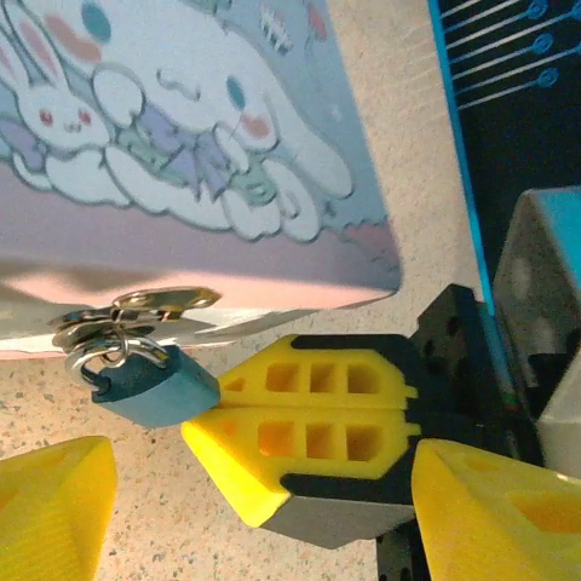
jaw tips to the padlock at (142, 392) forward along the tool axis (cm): 1.8
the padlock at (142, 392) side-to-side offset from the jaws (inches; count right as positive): -1.1
